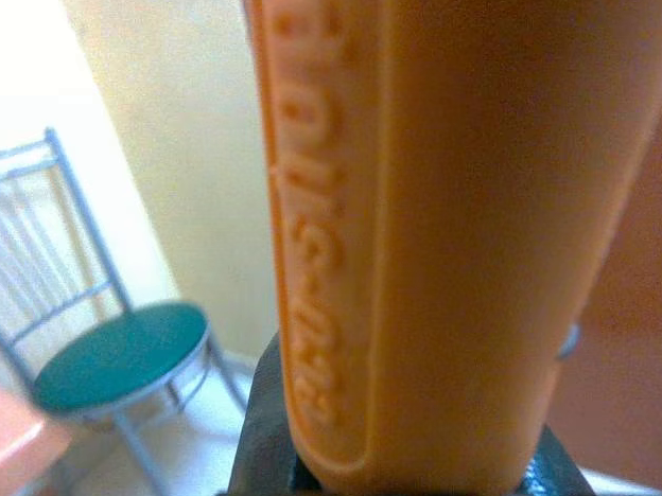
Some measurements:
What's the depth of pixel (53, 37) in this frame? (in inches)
36.9 inches
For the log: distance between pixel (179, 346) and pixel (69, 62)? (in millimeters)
704 millimeters
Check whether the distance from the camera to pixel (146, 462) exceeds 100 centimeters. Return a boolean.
False
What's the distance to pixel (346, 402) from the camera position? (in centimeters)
6.1 centimeters
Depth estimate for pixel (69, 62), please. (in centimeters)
96.7 centimeters
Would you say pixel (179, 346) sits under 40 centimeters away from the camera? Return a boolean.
False
